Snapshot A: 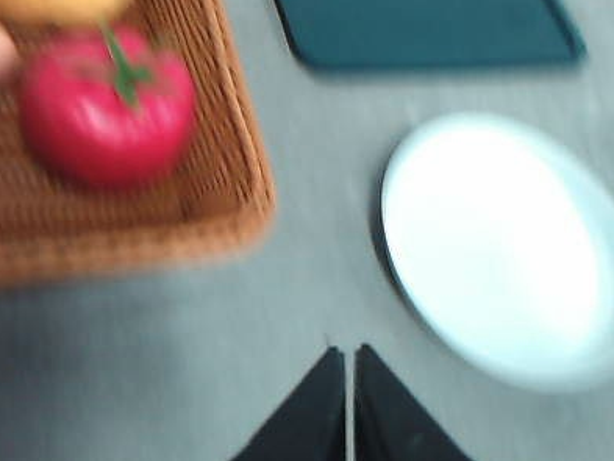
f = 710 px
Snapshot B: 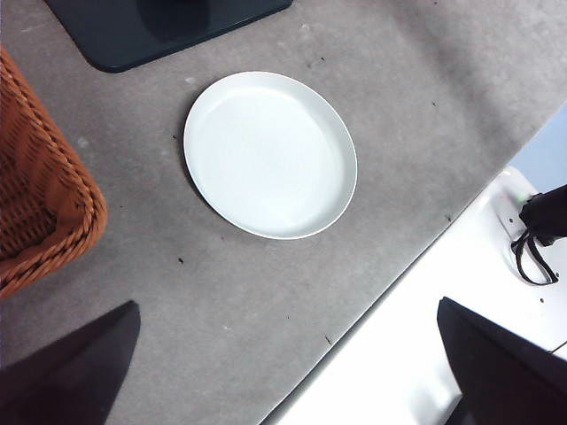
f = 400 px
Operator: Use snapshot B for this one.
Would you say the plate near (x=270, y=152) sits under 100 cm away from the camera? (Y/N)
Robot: Y.
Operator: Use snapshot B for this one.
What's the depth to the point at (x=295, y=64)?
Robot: The point at (x=295, y=64) sits about 48.3 cm away.
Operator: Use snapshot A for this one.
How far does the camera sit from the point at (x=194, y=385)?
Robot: The camera is 36.1 cm from the point at (x=194, y=385).
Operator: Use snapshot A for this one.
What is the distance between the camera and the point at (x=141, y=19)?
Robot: Somewhere near 44.2 cm.
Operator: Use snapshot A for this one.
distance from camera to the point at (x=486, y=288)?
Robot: The point at (x=486, y=288) sits about 43.8 cm away.
